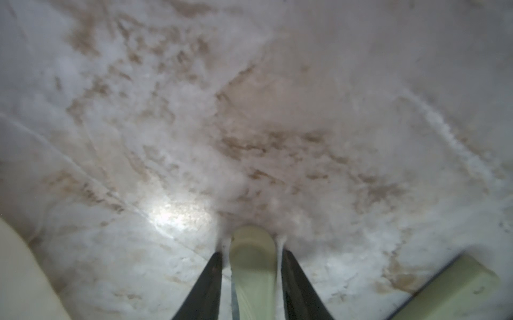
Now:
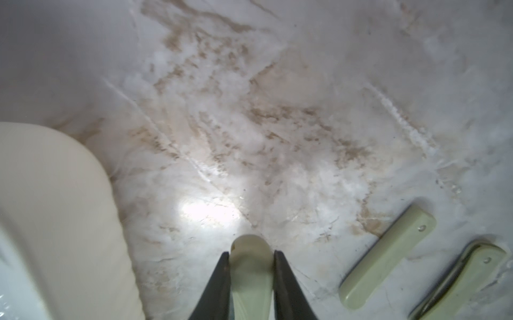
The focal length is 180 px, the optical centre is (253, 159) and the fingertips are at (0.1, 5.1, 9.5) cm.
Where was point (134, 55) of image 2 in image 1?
[25, 64]
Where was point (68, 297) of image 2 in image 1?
out of view
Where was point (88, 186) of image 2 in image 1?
out of view
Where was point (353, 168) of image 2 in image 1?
[379, 212]
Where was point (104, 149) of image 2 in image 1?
[15, 204]
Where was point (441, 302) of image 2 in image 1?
out of view
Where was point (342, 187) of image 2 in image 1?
[363, 238]
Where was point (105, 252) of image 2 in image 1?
out of view
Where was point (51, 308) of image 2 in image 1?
out of view
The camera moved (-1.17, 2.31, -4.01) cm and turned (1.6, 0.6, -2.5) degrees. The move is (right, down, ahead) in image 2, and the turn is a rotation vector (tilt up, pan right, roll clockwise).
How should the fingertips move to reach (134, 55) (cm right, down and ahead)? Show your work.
Same point in image 1: (25, 64)
Lens distortion: small
Corrected for the turn = (25, 64) rotated by (-1.6, -0.6, 2.5) degrees = (28, 59)
Disparity in x = 28 - 134 = -106 px
Pixels from centre = 28 - 253 = -225 px
Depth = (focal length * move right - pixels from centre * move ahead) / disparity = (180 * (-1.17) - (-225) * (-4.01)) / (-106) = (-210.6 - 902.25) / (-106) = -1112.85 / (-106) = 10.5 cm
Right of the camera ~ -6.9 cm
Down from the camera ~ -5.7 cm
Offset = (right, down, depth) - fingertips = (-6.9, -5.7, 10.5) - (0.1, 5.1, 9.5) = (-7.0, -10.8, 1.0) cm
Would closing now pinch that exact spot? no
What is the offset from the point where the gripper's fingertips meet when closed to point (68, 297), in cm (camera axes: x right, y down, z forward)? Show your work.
Same point in image 1: out of view, so can't triangulate
Depth ~ 8.5 cm
Right of the camera ~ -8.7 cm
Down from the camera ~ 6.1 cm
Offset = (right, down, depth) - fingertips = (-8.7, 6.1, 8.5) - (0.1, 5.1, 9.5) = (-8.8, 1.0, -1.0) cm
Would closing now pinch that exact spot? no
